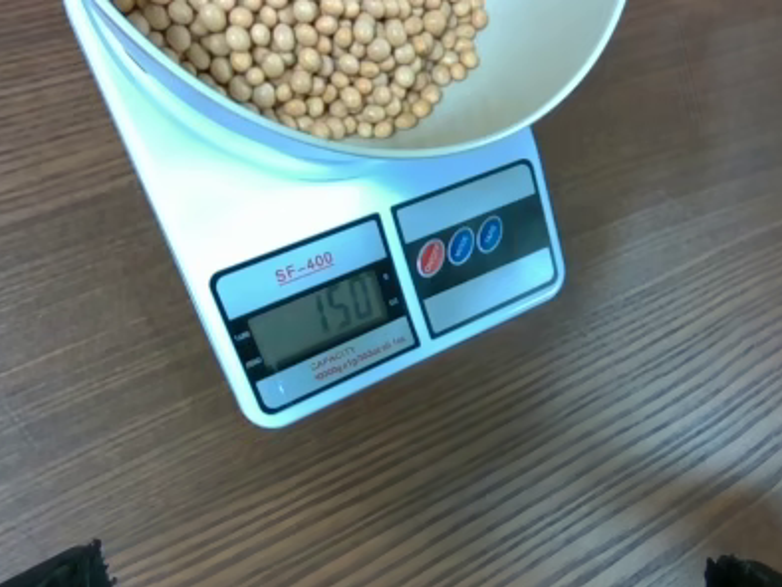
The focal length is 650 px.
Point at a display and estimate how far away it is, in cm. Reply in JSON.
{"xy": [306, 326], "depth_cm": 23.9}
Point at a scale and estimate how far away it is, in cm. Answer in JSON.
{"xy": [358, 260], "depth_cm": 24.3}
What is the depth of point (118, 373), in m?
0.230
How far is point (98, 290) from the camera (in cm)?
22.6
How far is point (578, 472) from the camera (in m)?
0.318
